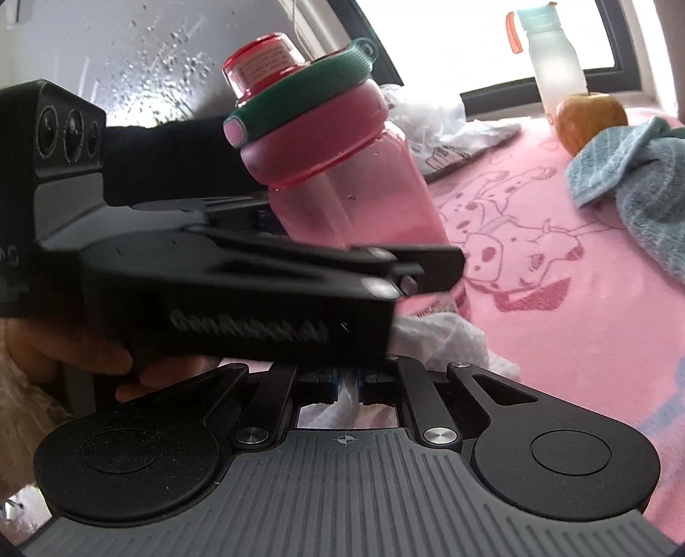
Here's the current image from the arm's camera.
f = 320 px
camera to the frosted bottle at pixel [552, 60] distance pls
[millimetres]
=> 233
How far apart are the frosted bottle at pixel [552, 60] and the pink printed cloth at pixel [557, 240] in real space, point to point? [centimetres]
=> 21.7
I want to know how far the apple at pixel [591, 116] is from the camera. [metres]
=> 0.199
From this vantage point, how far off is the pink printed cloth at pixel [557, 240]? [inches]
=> 8.1
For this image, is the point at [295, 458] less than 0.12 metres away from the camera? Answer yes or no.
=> Yes.
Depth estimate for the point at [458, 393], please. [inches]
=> 3.1
